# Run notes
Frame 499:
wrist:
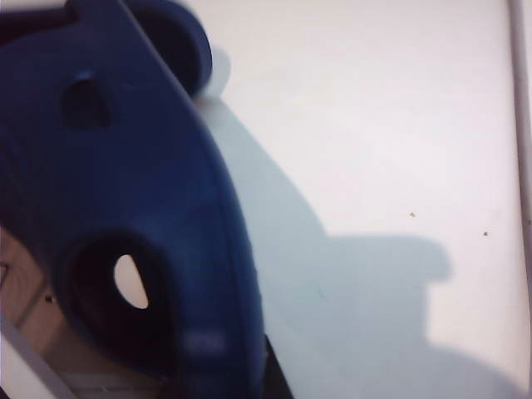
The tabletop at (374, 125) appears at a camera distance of 11.0in.
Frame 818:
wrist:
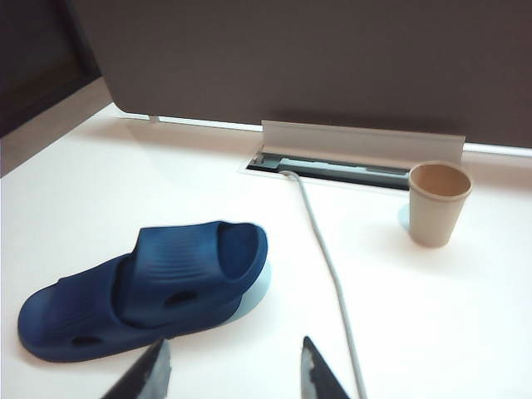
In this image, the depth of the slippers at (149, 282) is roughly 16.0in.
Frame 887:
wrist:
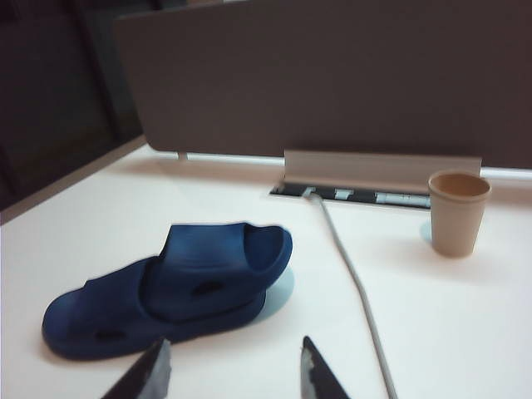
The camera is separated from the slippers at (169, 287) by 16.5in.
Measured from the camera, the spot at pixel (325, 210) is 26.6in away.
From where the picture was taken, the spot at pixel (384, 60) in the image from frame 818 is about 24.4in away.
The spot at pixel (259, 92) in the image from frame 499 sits 12.8in from the camera.
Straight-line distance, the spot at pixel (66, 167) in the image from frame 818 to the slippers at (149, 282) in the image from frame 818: 21.3in.
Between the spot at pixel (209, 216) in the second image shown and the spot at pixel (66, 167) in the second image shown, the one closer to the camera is the spot at pixel (209, 216) in the second image shown.
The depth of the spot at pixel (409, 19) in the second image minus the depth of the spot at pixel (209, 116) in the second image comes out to -11.3in.
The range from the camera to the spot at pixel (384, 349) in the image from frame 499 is 9.0in.
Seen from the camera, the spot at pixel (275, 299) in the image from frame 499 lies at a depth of 10.2in.
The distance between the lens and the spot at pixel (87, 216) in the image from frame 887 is 30.9in.
